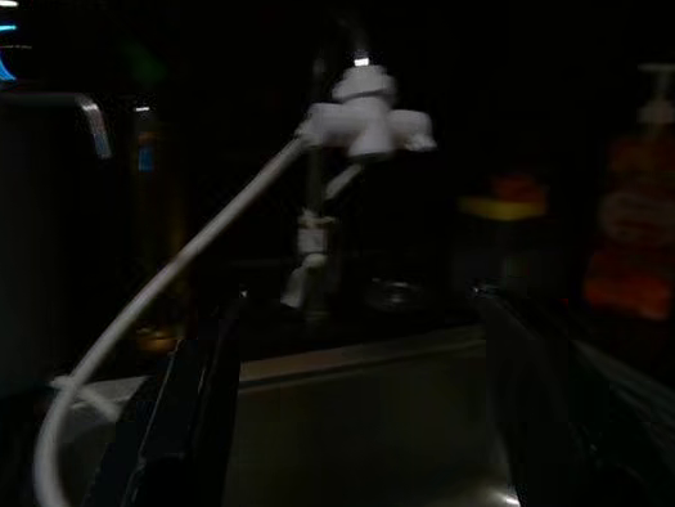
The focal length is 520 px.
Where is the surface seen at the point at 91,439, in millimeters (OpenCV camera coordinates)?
(-190, 143, 402)

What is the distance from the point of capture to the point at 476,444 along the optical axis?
1.808 ft

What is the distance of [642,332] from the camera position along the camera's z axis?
1.812ft

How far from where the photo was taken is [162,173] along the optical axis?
430 millimetres

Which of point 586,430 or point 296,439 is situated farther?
point 296,439

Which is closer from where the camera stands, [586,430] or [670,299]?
[586,430]

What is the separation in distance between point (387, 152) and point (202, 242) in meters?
0.167

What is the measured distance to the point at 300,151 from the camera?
365 millimetres

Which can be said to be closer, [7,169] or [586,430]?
[586,430]

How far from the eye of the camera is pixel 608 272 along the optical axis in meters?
0.573

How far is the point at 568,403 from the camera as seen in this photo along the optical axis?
7.3 cm

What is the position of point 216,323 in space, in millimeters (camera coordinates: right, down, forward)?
(-21, 12, 89)

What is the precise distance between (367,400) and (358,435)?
0.115 feet

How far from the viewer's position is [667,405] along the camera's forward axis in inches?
17.97

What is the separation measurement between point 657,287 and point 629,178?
0.119 meters

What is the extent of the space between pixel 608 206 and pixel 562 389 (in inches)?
22.02

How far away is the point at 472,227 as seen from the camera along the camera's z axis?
0.589 metres

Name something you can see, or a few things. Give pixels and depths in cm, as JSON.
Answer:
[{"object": "tap", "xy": [368, 120], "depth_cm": 32.9}]
